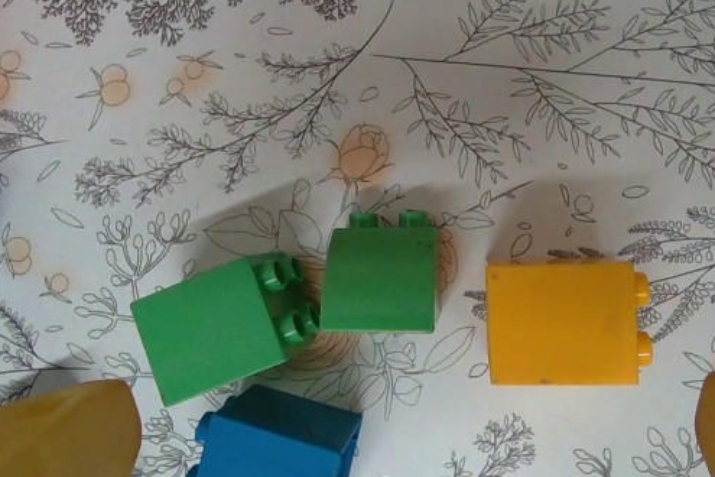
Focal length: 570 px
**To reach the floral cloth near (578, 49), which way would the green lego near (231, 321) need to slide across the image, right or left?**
right

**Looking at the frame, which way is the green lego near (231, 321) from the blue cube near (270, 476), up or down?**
up

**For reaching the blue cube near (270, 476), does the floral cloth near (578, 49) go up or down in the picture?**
down

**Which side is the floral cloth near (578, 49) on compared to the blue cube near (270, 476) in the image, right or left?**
right

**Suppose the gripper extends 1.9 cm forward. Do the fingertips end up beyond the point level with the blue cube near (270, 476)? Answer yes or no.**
no

